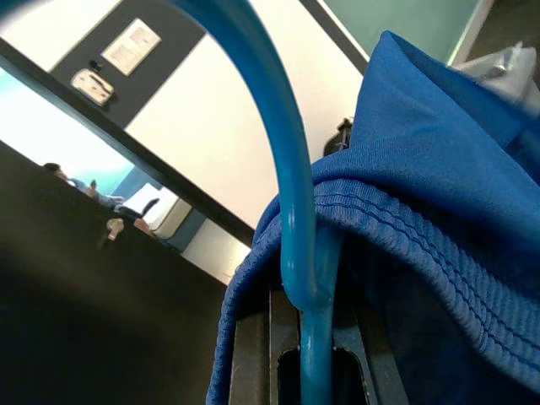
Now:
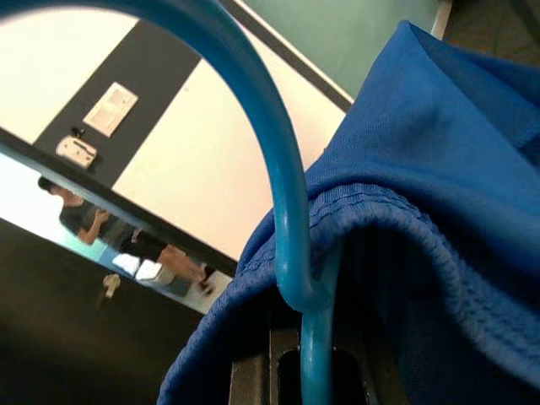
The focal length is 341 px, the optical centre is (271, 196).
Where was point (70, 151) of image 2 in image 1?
[86, 85]
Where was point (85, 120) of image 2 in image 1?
[104, 54]
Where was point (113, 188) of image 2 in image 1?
[126, 130]
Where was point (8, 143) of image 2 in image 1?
[23, 68]
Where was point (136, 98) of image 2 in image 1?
[158, 39]
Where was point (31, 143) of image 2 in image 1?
[47, 71]
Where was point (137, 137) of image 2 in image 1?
[156, 81]
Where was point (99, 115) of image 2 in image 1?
[118, 51]
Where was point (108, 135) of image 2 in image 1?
[126, 74]
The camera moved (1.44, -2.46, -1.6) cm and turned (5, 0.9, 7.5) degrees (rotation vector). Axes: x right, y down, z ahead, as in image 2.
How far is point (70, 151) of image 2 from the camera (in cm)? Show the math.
Same point in image 1: (86, 85)
Lens distortion: small
Corrected for the turn = (86, 85) rotated by (-5, -0.9, -7.5) degrees = (72, 141)
Shift in y = 141 − 151 = -10 px
Pixels from centre = 141 − 196 = -55 px
Depth = (focal length × move down − pixels from centre × move ahead) / shift = (341 × (-2.46) − (-55) × (-1.6)) / (-10) = (-838.86 − 88) / (-10) = -926.86 / (-10) = 92.7 cm
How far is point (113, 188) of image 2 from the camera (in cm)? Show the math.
Same point in image 1: (126, 130)
Lens distortion: small
Corrected for the turn = (126, 130) rotated by (-5, -0.9, -7.5) degrees = (116, 180)
Shift in y = 180 − 188 = -8 px, too small to triangulate
Estimated depth ≈ 95.0 cm
